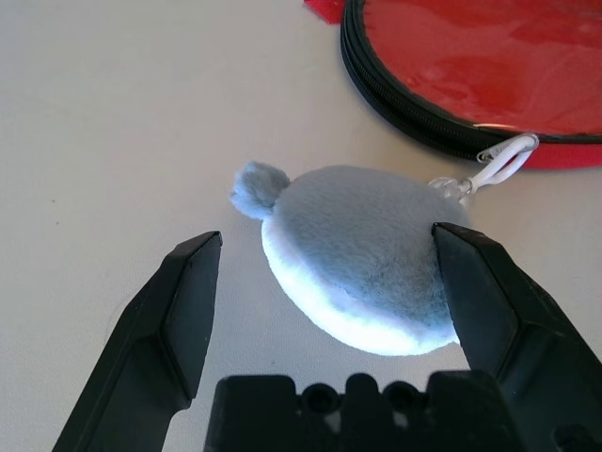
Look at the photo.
- Work out how far point [440, 272] is from the camera's viewpoint.
- about 12.1 cm
- Depth estimate for point [185, 380], please.
- about 8.6 cm
- Taking depth into account, what's the distance between point [440, 272] and point [384, 122]?
- about 11.9 cm
- Tell me: point [404, 317] or point [258, 363], which is nearer the camera?
- point [404, 317]
